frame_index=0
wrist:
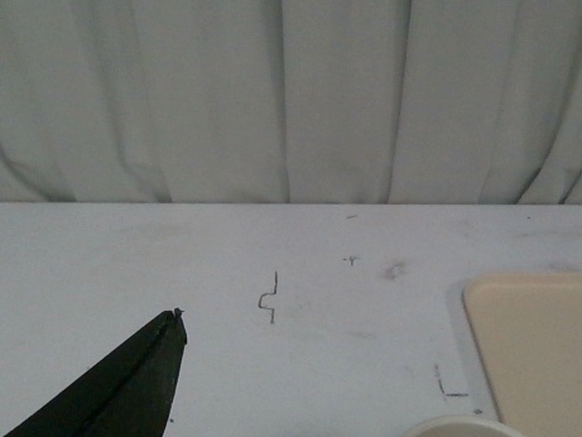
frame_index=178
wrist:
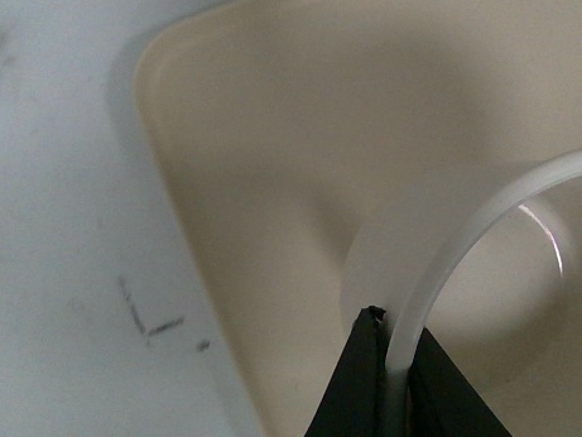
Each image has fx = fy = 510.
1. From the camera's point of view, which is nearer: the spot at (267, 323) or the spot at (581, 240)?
spot at (581, 240)
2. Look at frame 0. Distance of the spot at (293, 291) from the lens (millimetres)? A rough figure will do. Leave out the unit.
490
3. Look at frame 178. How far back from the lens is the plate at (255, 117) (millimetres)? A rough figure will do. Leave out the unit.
240
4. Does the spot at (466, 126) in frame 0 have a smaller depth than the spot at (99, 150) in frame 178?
No
